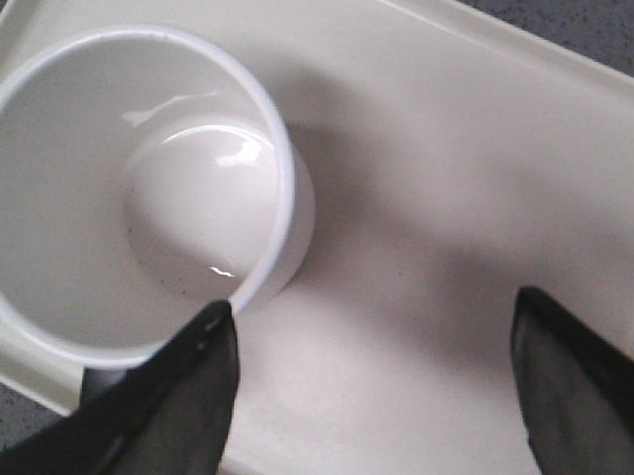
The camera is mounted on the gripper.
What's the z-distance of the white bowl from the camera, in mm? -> The white bowl sits about 248 millimeters away.
